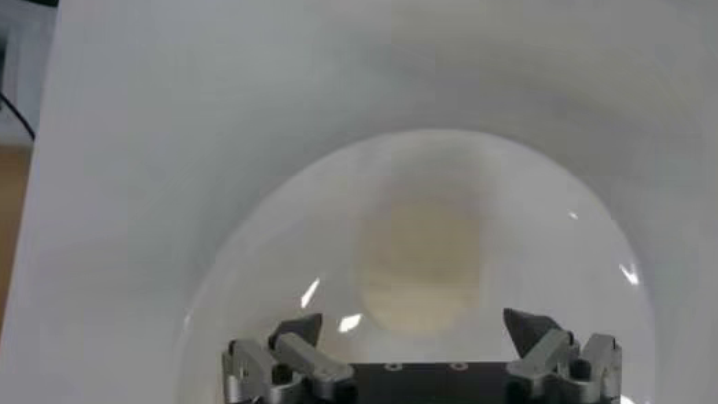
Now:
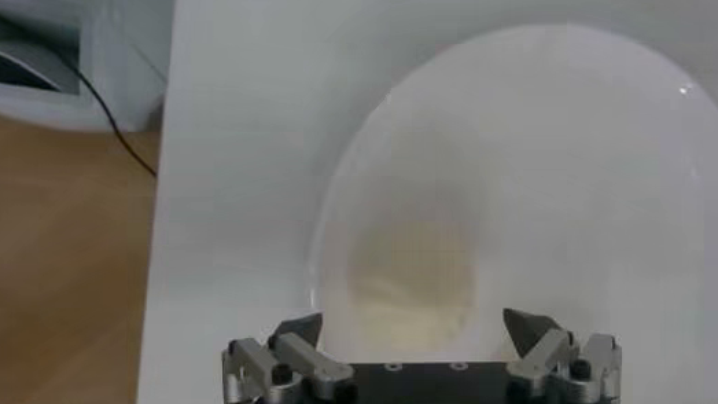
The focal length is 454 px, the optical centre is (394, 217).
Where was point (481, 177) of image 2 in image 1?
[370, 280]
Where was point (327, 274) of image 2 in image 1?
[194, 378]
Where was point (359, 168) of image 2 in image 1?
[235, 269]
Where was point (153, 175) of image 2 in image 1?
hidden
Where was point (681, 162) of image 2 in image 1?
[578, 271]
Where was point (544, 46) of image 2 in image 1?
[441, 151]
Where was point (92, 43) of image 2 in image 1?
[20, 58]
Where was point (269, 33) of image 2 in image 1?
[151, 118]
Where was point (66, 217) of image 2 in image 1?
out of view
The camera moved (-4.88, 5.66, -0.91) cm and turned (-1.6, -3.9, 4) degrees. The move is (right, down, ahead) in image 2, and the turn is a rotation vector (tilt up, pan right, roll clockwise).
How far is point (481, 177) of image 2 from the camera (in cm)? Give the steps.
Match in image 1: (370, 280)
Lens distortion: small
Without the rotation = (370, 280) rotated by (1.6, 3.9, -4) degrees = (405, 268)
Disparity in y = 268 - 177 = 91 px
Pixels from centre = 268 - 217 = 51 px
Depth = (focal length * move down - pixels from centre * move ahead) / disparity = (454 * 5.66 - 51 * (-0.91)) / 91 = (2569.64 - (-46.41)) / 91 = 2616.05 / 91 = 28.7 cm
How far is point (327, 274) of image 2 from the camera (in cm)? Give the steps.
Match in image 1: (194, 378)
Lens distortion: small
Without the rotation = (194, 378) rotated by (1.6, 3.9, -4) degrees = (242, 372)
Disparity in y = 372 - 274 = 98 px
Pixels from centre = 372 - 217 = 155 px
Depth = (focal length * move down - pixels from centre * move ahead) / disparity = (454 * 5.66 - 155 * (-0.91)) / 98 = (2569.64 - (-141.05)) / 98 = 2710.69 / 98 = 27.7 cm
